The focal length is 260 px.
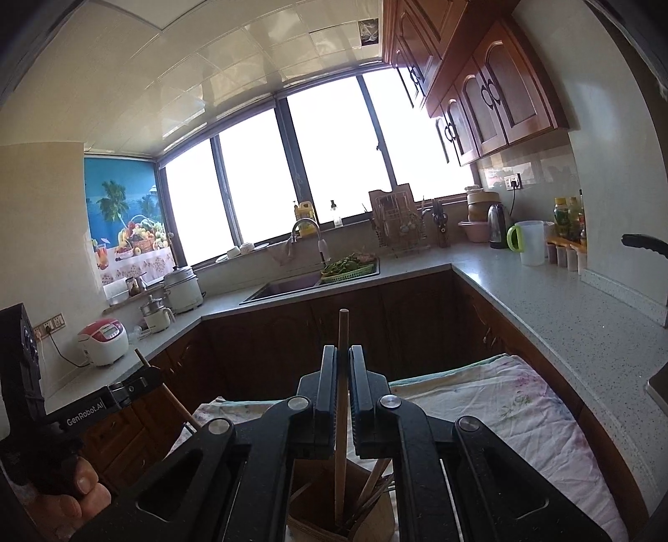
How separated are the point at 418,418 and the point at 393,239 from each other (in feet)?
4.847

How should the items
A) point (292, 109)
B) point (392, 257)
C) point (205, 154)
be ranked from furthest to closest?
point (205, 154) → point (292, 109) → point (392, 257)

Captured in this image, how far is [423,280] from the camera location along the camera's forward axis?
1140mm

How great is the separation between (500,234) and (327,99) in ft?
5.176

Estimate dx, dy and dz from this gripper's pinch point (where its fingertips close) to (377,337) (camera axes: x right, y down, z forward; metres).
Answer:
(0.189, 0.219, 1.134)

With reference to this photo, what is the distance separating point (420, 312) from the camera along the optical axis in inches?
46.81

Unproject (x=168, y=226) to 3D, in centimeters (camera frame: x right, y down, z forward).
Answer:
(-160.0, -56.5, 198.3)

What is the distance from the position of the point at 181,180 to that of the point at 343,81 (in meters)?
1.661

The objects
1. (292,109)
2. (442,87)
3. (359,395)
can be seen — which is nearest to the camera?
(359,395)

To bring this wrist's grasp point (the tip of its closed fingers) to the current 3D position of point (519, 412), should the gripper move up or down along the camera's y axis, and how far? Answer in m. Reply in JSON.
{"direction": "down", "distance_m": 0.174}

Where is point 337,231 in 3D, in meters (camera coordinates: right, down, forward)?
(-0.016, -0.361, 1.674)

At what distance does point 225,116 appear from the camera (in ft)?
5.510

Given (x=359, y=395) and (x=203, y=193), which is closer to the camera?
(x=359, y=395)

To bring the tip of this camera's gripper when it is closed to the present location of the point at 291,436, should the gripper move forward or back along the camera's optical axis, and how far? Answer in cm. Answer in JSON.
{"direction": "back", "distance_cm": 6.1}

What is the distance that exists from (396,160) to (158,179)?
7.061 feet

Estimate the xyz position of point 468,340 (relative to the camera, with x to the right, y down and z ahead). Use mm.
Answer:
(557, 234, 997)

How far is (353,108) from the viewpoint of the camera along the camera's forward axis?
1603 millimetres

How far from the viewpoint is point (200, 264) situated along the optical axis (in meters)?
2.050

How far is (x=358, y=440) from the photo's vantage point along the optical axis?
0.223 ft

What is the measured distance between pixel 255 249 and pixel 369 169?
102.8 centimetres

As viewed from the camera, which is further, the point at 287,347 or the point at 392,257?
the point at 392,257

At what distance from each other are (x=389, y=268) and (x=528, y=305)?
2.672 ft

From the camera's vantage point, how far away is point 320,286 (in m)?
1.294

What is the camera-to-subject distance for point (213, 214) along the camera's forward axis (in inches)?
77.59

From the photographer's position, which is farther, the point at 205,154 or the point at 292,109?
the point at 205,154

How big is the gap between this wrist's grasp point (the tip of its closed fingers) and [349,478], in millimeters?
160

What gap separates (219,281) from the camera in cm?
192.4
